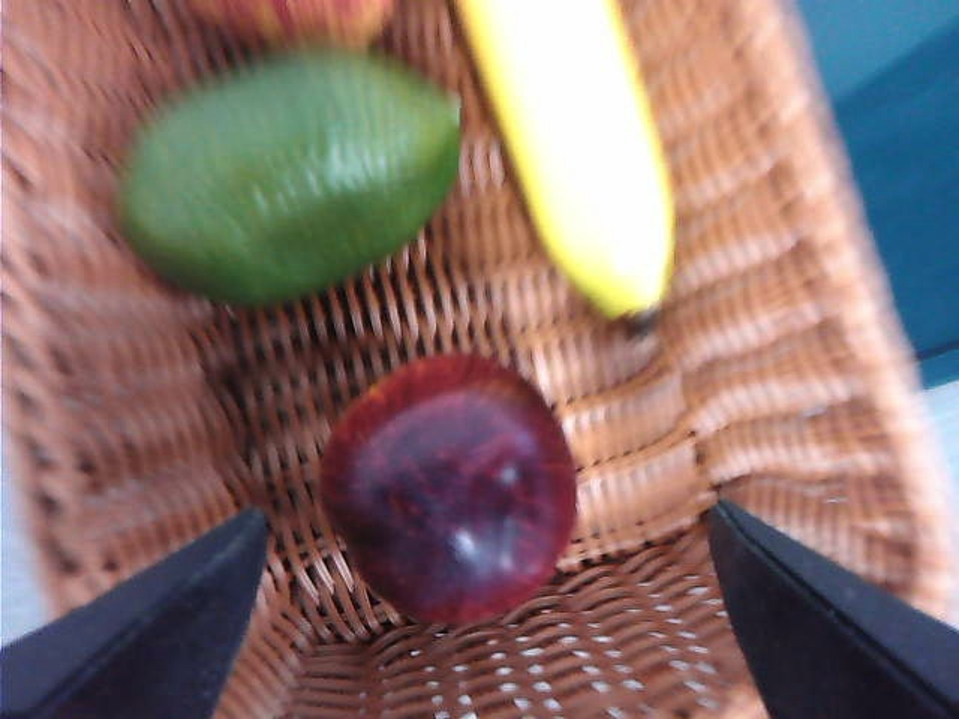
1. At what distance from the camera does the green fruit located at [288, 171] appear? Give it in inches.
6.1 in
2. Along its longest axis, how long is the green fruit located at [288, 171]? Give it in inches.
3.5 in
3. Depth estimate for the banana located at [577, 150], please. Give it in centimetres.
18.0 cm
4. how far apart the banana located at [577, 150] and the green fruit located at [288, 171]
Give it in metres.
0.074 m
